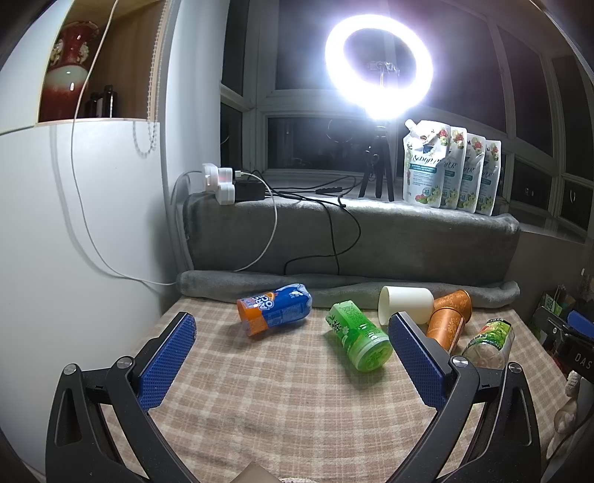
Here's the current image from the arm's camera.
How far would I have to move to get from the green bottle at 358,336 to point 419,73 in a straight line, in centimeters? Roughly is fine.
58 centimeters
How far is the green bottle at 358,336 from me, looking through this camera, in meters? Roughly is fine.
0.30 meters
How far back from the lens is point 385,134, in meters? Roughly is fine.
0.45 meters
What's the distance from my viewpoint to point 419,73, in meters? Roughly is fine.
0.36 meters
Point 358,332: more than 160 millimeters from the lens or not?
yes
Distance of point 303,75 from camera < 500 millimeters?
no
